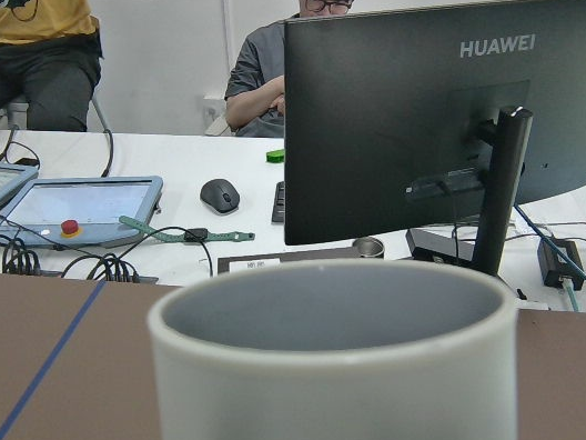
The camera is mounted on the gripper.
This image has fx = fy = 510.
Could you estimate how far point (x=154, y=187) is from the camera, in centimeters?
108.0
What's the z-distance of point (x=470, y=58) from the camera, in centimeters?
62.3
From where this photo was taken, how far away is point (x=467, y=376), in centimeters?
11.5
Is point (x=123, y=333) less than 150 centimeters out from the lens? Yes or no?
yes
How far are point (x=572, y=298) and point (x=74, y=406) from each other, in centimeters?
71.4
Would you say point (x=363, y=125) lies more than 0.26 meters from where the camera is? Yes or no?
yes
